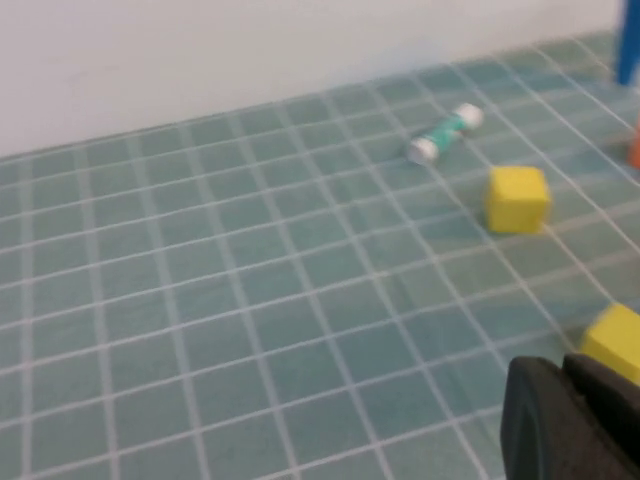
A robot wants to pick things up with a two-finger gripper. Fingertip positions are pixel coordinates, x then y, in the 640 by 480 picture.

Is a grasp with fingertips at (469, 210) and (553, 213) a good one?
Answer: Yes

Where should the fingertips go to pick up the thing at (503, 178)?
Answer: [[472, 212], [551, 211]]

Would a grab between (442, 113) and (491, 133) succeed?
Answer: Yes

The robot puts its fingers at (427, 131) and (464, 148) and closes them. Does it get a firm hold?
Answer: Yes

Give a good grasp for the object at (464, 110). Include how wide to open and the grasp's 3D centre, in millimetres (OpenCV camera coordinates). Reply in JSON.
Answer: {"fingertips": [[401, 145], [467, 153]], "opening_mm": 58, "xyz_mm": [99, -84, 534]}

